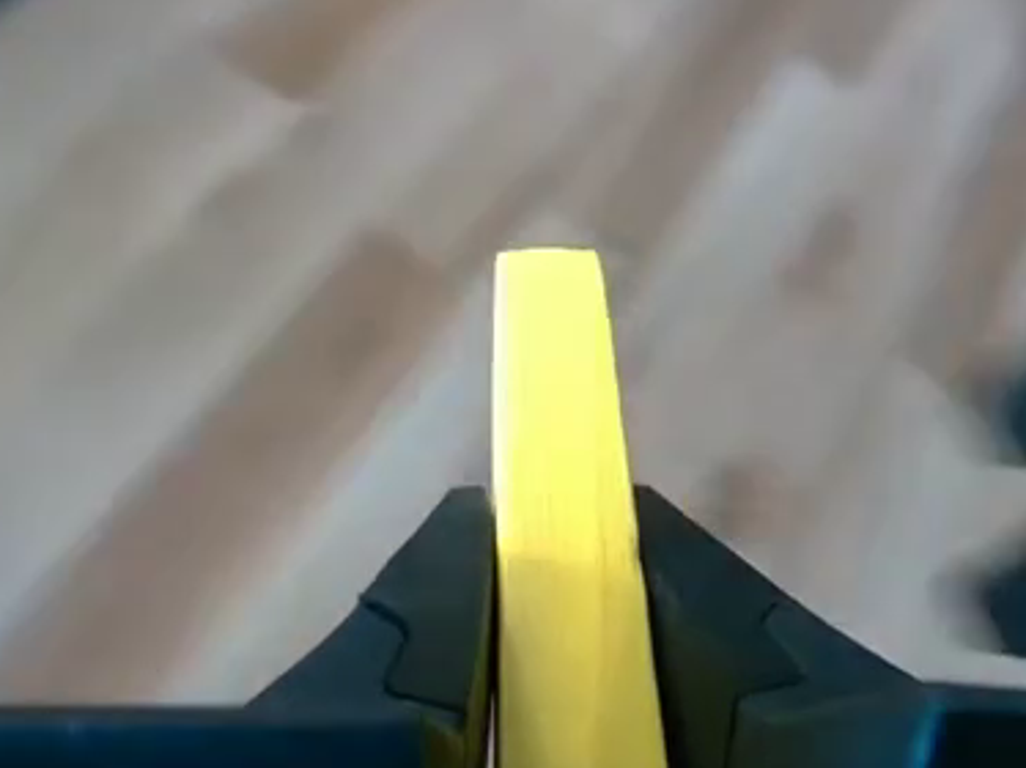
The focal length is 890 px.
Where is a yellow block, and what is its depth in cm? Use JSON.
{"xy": [582, 739], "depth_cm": 7.7}
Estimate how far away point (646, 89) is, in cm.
35.5
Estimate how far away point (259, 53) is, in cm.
31.1
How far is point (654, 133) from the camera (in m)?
0.348
